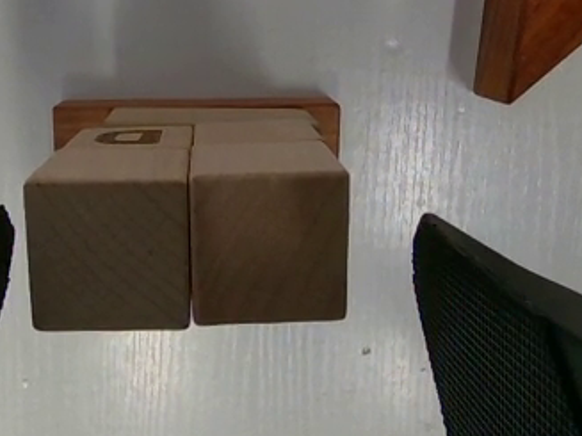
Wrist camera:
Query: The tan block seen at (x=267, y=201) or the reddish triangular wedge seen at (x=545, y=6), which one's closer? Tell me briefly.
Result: Going with the tan block.
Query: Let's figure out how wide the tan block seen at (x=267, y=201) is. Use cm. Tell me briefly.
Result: Maybe 2.9 cm.
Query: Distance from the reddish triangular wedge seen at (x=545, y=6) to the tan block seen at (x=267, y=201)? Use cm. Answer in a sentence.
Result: My estimate is 12.1 cm.
